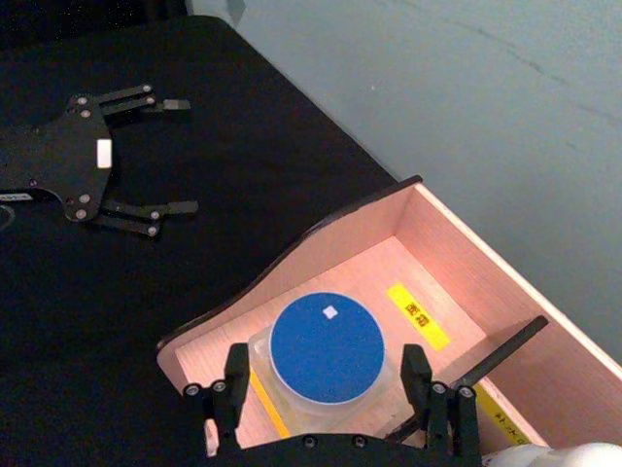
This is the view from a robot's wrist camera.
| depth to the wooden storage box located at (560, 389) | 21.1 centimeters. |
